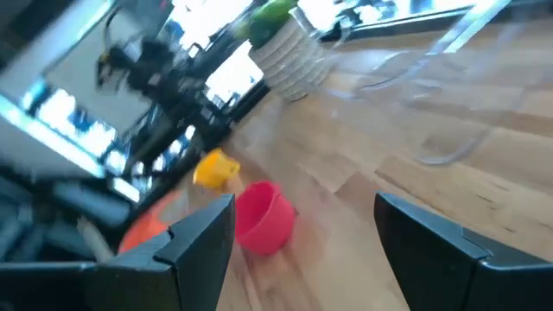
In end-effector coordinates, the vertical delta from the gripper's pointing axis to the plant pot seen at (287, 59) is 0.04 m up.
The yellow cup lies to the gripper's left.
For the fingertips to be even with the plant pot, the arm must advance 0.44 m.
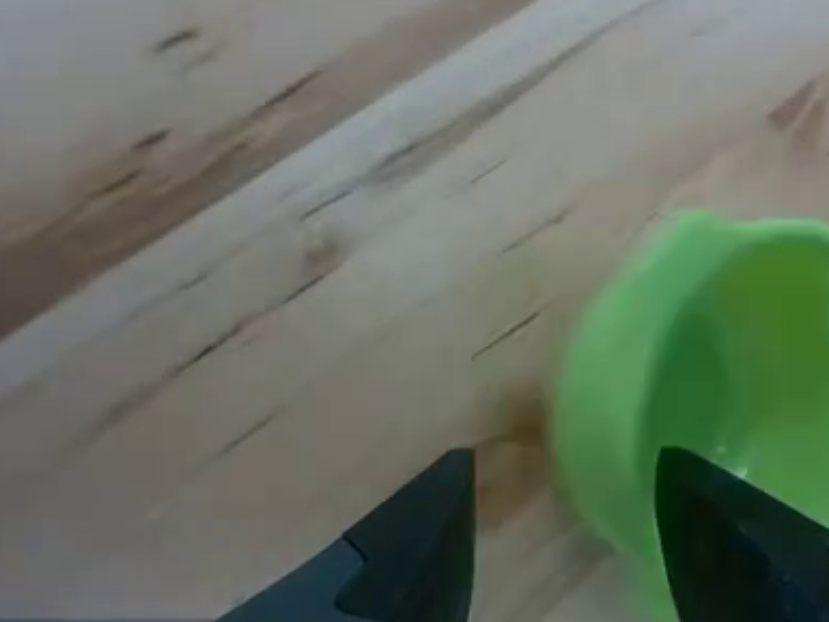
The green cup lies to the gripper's right.
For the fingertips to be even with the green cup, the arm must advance 0.04 m.
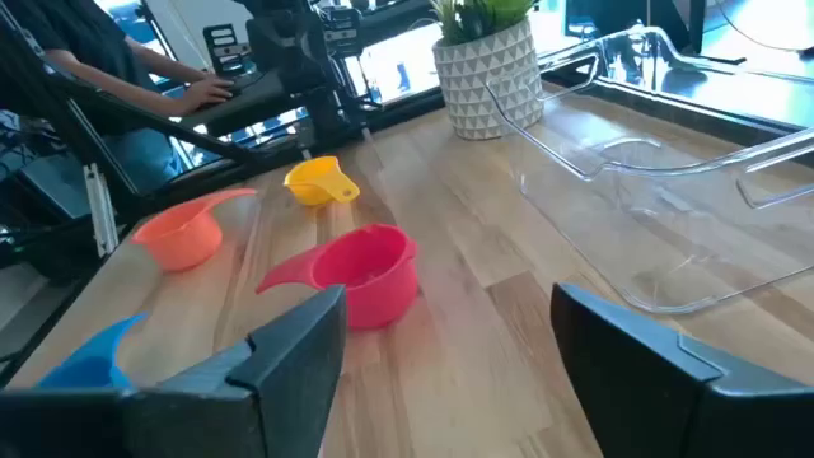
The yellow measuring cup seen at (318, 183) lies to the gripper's left.
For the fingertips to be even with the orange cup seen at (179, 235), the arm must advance 0.33 m.
